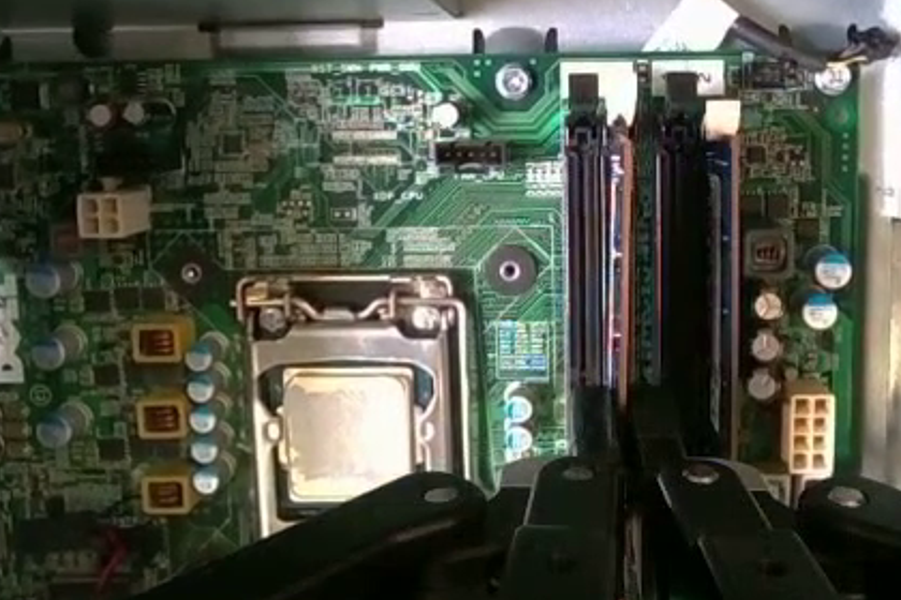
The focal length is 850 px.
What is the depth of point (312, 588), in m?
0.088
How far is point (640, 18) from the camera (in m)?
0.199
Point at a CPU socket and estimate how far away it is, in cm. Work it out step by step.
Position in the image: (359, 354)
Edges: (254, 406), (465, 386)
Span in the image = sqrt((465 - 254)^2 + (406 - 386)^2) = 212 px
Physical span: about 5.0 cm
Depth = focal length * physical span / span in the image = 850 * 5.0 / 212 = 20.0 cm
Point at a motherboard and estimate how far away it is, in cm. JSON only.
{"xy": [191, 301], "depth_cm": 19.8}
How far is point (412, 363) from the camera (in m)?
0.196
